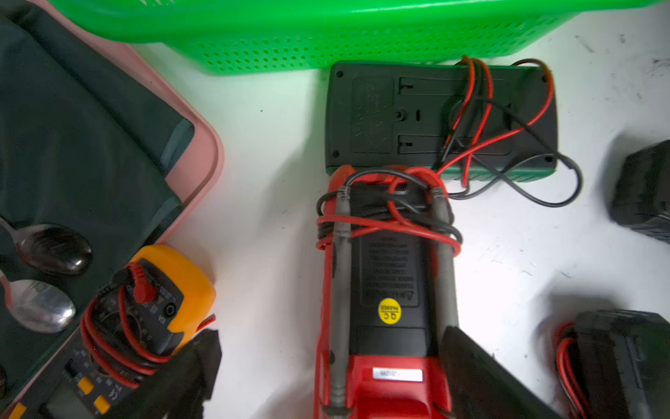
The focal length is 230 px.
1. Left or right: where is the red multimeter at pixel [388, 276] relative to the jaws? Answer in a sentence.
To center on the red multimeter at pixel [388, 276], the arm must translate right.
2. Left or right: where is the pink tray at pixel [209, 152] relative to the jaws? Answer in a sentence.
To center on the pink tray at pixel [209, 152], the arm must translate left.
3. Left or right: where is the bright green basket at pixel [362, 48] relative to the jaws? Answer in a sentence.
To center on the bright green basket at pixel [362, 48], the arm must translate right.
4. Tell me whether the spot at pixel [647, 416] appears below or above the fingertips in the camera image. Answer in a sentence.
In the camera image, the spot at pixel [647, 416] is below the fingertips.
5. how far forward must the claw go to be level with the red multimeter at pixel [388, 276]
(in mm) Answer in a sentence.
Looking down the gripper's axis, the fingertips are behind the red multimeter at pixel [388, 276] by 32 mm.
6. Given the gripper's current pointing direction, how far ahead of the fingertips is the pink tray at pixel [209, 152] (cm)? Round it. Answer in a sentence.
The forward distance from the fingertips along the tool axis to the pink tray at pixel [209, 152] is 14 cm.
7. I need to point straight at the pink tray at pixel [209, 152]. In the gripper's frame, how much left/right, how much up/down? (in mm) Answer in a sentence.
The alignment correction needed for the pink tray at pixel [209, 152] in the end effector's frame is 105 mm left and 35 mm up.
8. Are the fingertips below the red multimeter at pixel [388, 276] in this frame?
Yes.
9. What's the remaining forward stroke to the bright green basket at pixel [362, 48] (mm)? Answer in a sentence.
Moving straight along its axis, the tool tip reaches the level of the bright green basket at pixel [362, 48] after 139 mm.
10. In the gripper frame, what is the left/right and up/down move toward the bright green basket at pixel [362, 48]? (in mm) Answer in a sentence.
The alignment correction needed for the bright green basket at pixel [362, 48] in the gripper's frame is 23 mm right and 106 mm up.
